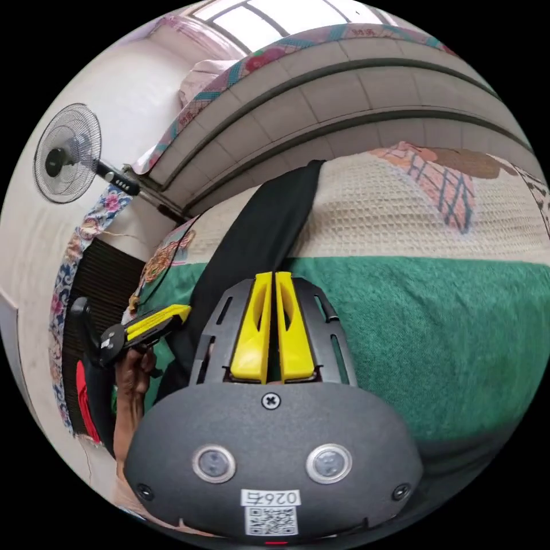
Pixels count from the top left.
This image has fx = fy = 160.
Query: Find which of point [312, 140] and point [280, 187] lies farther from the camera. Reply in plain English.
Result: Point [312, 140] is further.
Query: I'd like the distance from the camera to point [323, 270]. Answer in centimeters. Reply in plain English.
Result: The camera is 19.9 cm from point [323, 270].
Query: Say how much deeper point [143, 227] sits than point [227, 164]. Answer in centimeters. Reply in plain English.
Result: Roughly 12.7 cm farther from the camera.
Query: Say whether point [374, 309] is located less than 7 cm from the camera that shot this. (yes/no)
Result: No
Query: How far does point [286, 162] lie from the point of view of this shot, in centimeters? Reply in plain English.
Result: That's 77.9 cm.
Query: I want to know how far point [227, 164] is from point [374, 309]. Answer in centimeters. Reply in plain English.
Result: Straight line: 108.8 cm.
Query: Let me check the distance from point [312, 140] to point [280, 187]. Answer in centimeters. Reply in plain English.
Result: approx 58.3 cm
